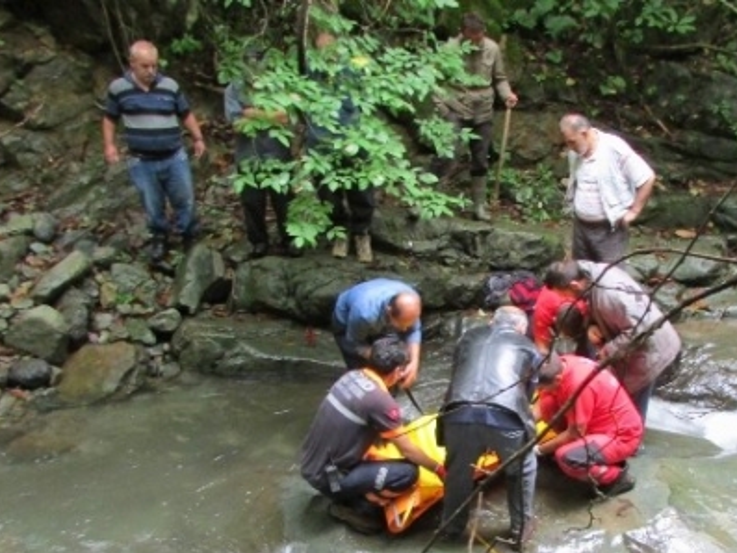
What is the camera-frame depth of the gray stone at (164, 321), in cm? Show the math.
Edge pixels: (147, 320), (182, 320)
Actual size across the view ≈ 30.2 cm
Apparent size = 182 − 147 = 35 px
Focal length ≈ 900 px
Depth = focal length × actual size ÷ apparent size = 900 × 30.2 ÷ 35 = 776.6 cm
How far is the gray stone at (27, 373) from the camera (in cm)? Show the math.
Edge pixels: (7, 373), (53, 373)
Actual size across the view ≈ 36.2 cm
Apparent size = 53 − 7 = 46 px
Depth = focal length × actual size ÷ apparent size = 900 × 36.2 ÷ 46 = 708.3 cm
